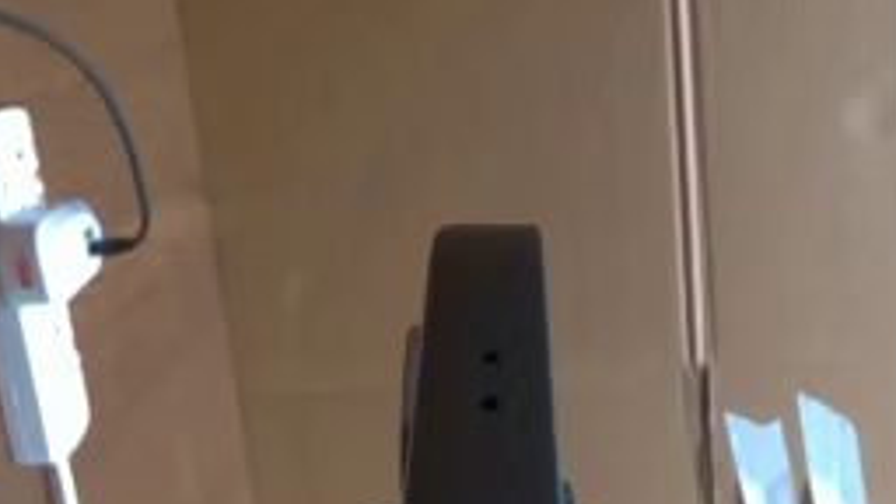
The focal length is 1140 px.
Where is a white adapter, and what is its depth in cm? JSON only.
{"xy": [26, 239], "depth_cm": 61.0}
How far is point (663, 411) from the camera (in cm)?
104.8
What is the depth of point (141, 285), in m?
0.86
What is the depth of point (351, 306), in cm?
104.4
